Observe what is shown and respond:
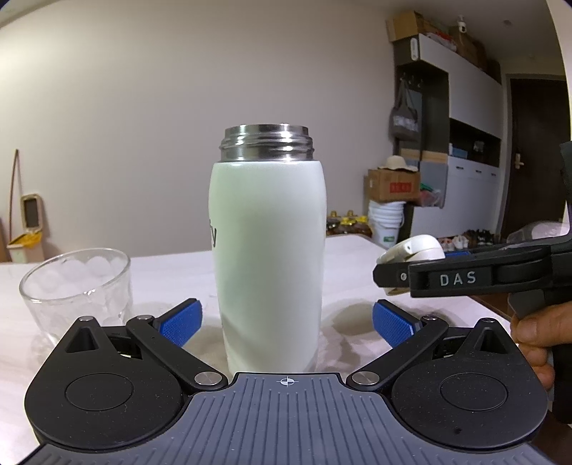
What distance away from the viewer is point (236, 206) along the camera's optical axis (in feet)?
0.399

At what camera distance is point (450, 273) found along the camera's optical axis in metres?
0.148

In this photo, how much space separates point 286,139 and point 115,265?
0.643 ft

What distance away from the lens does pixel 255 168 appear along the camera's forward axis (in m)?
0.116

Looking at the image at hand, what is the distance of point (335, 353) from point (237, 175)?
0.617 ft

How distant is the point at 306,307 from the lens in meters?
0.139

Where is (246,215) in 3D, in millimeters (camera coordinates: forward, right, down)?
(121, -18, -8)

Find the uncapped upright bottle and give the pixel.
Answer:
(268, 258)

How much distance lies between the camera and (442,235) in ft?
6.003

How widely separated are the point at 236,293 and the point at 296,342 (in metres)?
0.043

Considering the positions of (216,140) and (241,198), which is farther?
(216,140)

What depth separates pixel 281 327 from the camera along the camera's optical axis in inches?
5.37

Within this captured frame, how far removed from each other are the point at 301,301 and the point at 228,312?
1.59 inches

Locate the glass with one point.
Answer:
[77,286]

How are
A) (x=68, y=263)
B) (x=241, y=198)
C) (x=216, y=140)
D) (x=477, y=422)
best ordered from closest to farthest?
(x=477, y=422), (x=241, y=198), (x=68, y=263), (x=216, y=140)

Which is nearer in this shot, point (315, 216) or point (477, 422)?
point (477, 422)

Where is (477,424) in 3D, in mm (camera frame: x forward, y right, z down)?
(39, 44, 44)

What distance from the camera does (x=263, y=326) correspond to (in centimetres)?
13.5

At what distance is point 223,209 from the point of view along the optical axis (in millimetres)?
126
